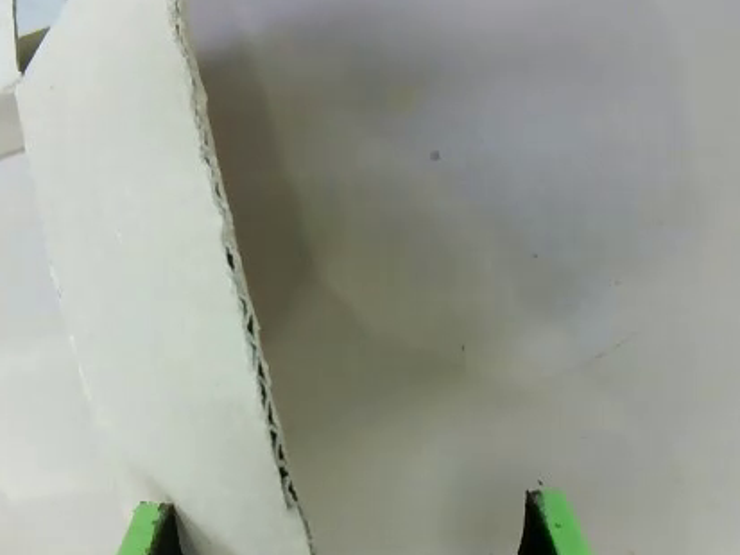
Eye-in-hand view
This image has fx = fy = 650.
**Looking at this photo, what's the depth of pixel <52, 520>?
a. 302 millimeters
b. 494 millimeters**
a.

**I'd like the distance from the camera to pixel <665, 487>.
a. 619 millimeters
b. 299 millimeters
c. 1282 millimeters**
b.

**Could you check if pixel <586, 432> is closer to the camera than 500 millimeters?
a. No
b. Yes**
b.

**how far away is pixel <531, 158> from the camera in this shot
a. 158 millimeters
b. 278 millimeters**
b.

**How far from pixel <665, 487> is pixel <287, 394>?
a. 199 millimeters
b. 280 millimeters**
a.

**In this picture, how far from the camera is pixel <457, 239>?
a. 520 millimeters
b. 284 millimeters**
b.

